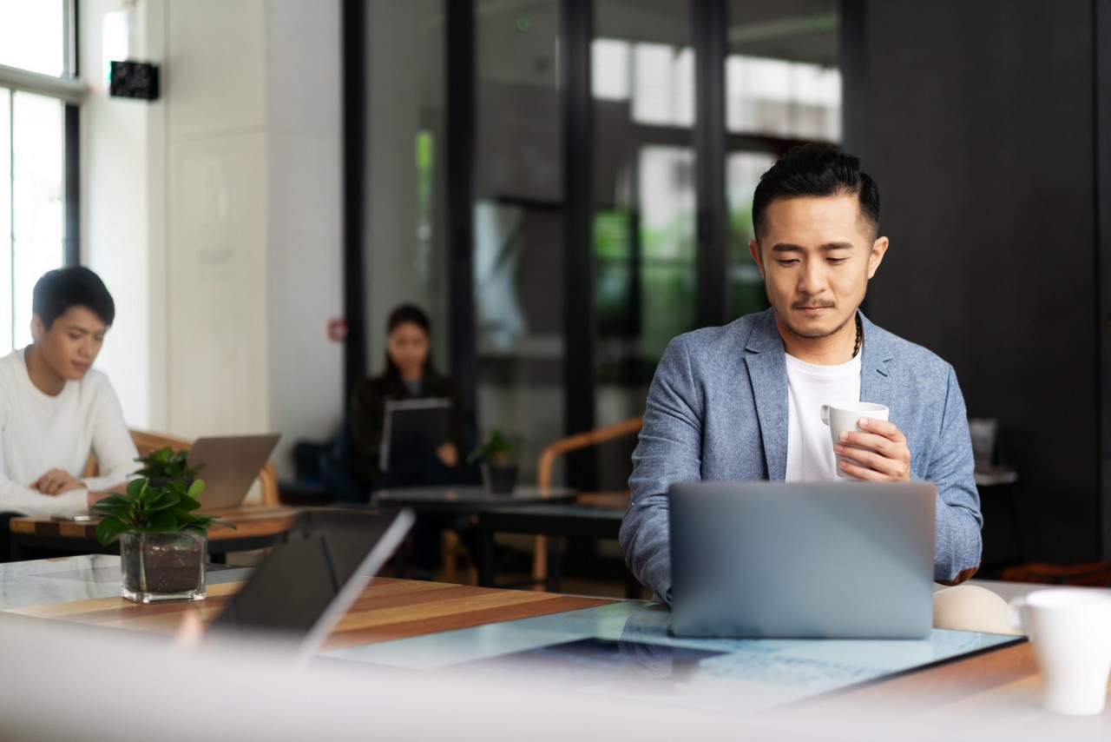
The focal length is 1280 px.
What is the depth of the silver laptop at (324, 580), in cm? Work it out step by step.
Edge pixels: (209, 629), (414, 513)
True span ≈ 23.3 cm
Apparent span = √((414 − 209)² + (629 − 513)²) = 236 px
Distance from the camera = focal length × true span ÷ apparent span = 1280 × 23.3 ÷ 236 = 126.4 cm
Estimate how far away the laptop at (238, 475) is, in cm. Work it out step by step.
Edge pixels: (187, 453), (271, 453)
True span ≈ 22.7 cm
Apparent span = 271 − 187 = 84 px
Distance from the camera = focal length × true span ÷ apparent span = 1280 × 22.7 ÷ 84 = 345.9 cm
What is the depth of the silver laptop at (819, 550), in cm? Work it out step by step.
Edge pixels: (670, 560), (935, 560)
True span ≈ 29.7 cm
Apparent span = 935 − 670 = 265 px
Distance from the camera = focal length × true span ÷ apparent span = 1280 × 29.7 ÷ 265 = 143.5 cm
